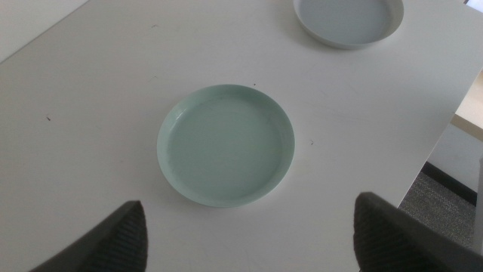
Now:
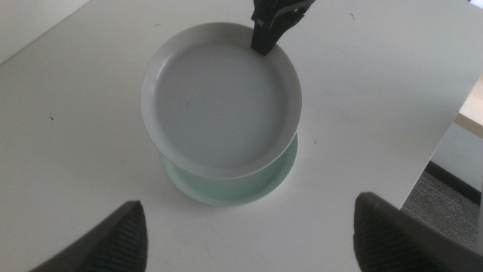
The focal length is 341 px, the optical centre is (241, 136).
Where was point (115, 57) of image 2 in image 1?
[112, 57]
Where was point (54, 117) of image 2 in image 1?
[51, 118]
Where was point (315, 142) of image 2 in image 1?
[312, 143]
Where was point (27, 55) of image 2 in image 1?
[24, 55]
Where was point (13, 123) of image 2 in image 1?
[10, 124]
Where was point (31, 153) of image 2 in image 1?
[27, 153]
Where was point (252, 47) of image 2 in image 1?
moved
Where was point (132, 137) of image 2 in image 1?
[129, 137]
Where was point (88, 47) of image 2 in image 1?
[85, 47]
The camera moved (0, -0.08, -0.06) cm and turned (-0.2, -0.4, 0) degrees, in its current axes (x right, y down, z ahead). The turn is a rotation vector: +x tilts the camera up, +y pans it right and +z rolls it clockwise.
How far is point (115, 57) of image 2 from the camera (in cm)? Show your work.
In image 1: (112, 57)
Lens distortion: small
Without the rotation = (112, 57) rotated by (0.2, 0.4, 0) degrees = (115, 56)
Shift in y = 56 - 57 = -1 px, too small to triangulate
Depth ≈ 59.6 cm
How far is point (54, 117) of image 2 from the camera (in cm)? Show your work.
In image 1: (51, 118)
Lens distortion: small
Without the rotation = (51, 118) rotated by (0.2, 0.4, 0) degrees = (54, 117)
Shift in x = 54 - 54 = 0 px, too small to triangulate
Depth ≈ 52.6 cm
